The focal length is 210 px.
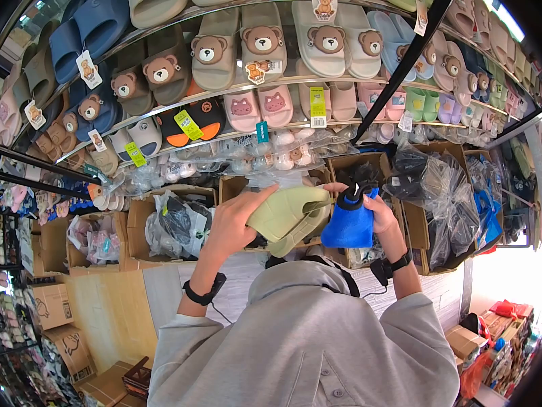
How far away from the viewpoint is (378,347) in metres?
0.223

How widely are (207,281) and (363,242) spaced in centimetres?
33.0

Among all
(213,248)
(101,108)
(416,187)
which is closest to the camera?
(213,248)

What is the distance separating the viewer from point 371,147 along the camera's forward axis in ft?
3.330

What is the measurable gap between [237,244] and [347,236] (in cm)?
20.8

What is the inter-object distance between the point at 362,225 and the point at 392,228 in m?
0.100

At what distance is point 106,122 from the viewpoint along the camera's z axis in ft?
1.465

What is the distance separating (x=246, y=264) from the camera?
1.567 meters

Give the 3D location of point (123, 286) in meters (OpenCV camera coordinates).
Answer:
(-1.449, 0.822, 1.565)

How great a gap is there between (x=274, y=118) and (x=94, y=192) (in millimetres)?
1005

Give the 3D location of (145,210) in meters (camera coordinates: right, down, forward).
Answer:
(-0.842, 0.044, 1.219)

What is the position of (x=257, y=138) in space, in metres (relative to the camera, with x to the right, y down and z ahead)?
(-0.049, -0.244, 0.754)

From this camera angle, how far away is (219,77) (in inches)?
16.94

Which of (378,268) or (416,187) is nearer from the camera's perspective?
(378,268)

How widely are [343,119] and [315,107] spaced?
12.9cm

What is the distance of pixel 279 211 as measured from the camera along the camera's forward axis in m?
0.357

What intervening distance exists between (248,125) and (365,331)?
26.76 inches

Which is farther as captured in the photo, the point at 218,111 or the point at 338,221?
the point at 218,111

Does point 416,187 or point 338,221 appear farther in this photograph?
point 416,187

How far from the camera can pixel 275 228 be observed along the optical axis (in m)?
0.368

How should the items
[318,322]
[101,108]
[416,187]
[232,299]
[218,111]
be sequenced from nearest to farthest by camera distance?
1. [318,322]
2. [101,108]
3. [218,111]
4. [416,187]
5. [232,299]

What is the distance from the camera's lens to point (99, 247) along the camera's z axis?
97.1 centimetres

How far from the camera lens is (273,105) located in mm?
612
